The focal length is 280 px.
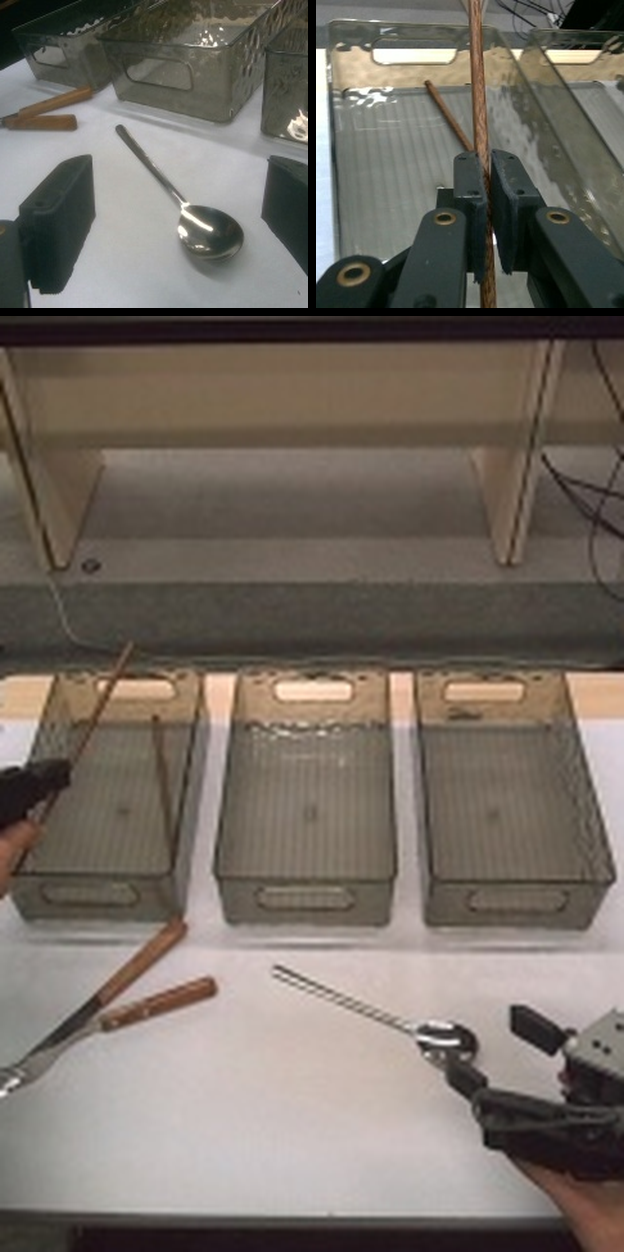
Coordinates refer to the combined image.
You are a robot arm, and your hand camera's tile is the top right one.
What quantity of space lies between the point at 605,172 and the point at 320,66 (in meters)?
0.308

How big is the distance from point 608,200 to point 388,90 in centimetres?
23.3

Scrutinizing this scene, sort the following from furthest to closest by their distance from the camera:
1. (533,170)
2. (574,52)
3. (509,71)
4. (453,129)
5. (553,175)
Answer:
(574,52)
(453,129)
(509,71)
(533,170)
(553,175)

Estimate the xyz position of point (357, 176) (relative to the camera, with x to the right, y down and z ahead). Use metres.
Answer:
(-0.095, 0.019, 0.231)

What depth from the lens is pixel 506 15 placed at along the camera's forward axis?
5.744ft

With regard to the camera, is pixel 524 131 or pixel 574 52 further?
pixel 574 52

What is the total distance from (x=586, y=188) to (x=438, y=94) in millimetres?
181

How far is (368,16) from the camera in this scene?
1.459m

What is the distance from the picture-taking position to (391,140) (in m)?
0.260

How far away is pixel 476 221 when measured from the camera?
0.241 ft

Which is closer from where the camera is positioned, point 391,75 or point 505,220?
point 505,220

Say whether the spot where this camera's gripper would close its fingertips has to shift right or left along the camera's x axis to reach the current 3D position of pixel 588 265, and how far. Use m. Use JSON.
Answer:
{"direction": "right", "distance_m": 0.017}

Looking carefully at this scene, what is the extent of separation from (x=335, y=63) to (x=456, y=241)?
0.253 metres

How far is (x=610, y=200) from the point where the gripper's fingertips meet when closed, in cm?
14.2

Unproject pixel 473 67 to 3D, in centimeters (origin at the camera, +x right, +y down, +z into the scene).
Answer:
(0.1, -3.9, 12.7)

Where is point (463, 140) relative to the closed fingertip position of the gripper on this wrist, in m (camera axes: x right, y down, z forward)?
(-0.013, -0.021, 0.159)

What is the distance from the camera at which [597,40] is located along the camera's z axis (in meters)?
0.331

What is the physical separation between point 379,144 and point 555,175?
0.156 m

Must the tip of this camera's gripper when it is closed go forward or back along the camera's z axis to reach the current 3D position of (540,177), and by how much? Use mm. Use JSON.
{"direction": "forward", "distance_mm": 115}

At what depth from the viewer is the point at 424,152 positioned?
0.857 ft

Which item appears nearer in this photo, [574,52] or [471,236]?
[471,236]

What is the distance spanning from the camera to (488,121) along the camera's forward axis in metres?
0.300

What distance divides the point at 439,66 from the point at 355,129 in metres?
0.109

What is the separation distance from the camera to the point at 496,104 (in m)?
0.287

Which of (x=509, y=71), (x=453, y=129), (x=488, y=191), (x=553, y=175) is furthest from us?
(x=453, y=129)

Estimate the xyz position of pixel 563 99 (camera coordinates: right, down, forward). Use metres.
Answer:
(0.082, -0.048, 0.249)

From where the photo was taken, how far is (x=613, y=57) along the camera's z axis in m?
0.360
